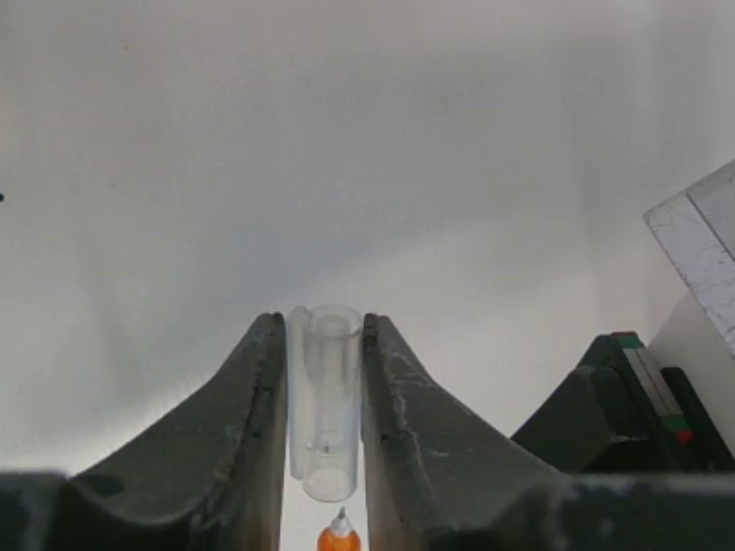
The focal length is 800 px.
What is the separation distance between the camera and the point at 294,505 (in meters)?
0.346

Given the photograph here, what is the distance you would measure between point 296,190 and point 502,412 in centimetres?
17.7

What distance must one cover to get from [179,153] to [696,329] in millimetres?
193

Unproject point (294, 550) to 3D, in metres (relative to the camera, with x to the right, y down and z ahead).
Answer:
(-0.032, 0.118, 0.348)

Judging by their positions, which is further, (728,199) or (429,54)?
(429,54)

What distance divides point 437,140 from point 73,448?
0.698 ft

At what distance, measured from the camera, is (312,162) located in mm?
337

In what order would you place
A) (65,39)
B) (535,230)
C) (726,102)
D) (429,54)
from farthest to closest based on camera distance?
(726,102) > (535,230) > (429,54) > (65,39)

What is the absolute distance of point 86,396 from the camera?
281 mm

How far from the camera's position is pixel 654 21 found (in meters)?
0.496

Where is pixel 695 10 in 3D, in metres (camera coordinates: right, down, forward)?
(0.216, -0.176, 0.527)

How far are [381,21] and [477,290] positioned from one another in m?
0.143

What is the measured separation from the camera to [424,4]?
371 mm

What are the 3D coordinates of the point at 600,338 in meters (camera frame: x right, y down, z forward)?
(0.056, 0.015, 0.196)

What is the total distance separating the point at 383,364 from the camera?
11.4cm

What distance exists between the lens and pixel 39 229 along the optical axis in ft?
0.868

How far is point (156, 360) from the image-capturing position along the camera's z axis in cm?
29.8

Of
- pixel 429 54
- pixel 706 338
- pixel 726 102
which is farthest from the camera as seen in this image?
pixel 726 102

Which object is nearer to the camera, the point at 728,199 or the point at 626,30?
the point at 728,199

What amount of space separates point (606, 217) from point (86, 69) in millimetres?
319

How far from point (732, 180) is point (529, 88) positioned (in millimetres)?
287

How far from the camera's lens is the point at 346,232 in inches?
13.83
